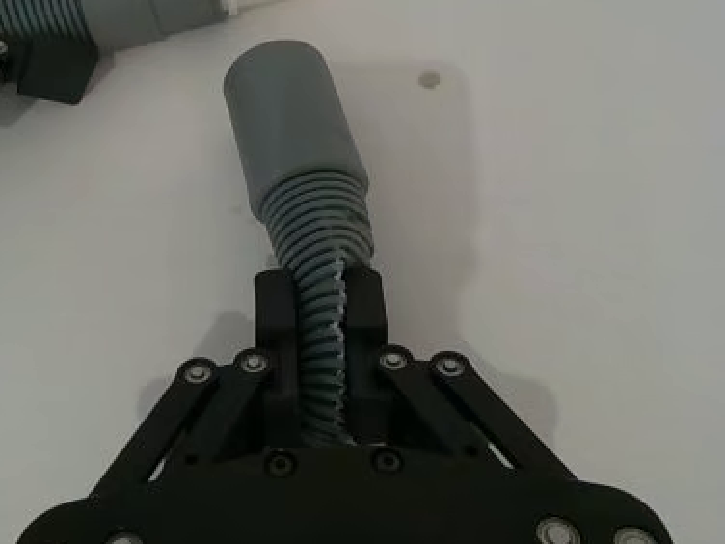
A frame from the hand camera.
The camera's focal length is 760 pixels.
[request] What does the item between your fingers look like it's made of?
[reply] Plastic, it seems.
[request] I'm checking: the point near (286, 116) further than 10 cm from the camera?
[reply] Yes.
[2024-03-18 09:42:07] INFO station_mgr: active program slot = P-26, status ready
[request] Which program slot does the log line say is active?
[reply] The active program slot is P-26.
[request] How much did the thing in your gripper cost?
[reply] I can't tell from the photo.
[request] Find the distance between the spot at (178, 230) and the point near (286, 116). Answer in cm.
[reply] 4 cm.
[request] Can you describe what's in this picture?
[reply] My black gripper is holding a grey ribbed piece with a smooth cylindrical end over a pale surface, with a similar grey and black item partly visible at the top left.
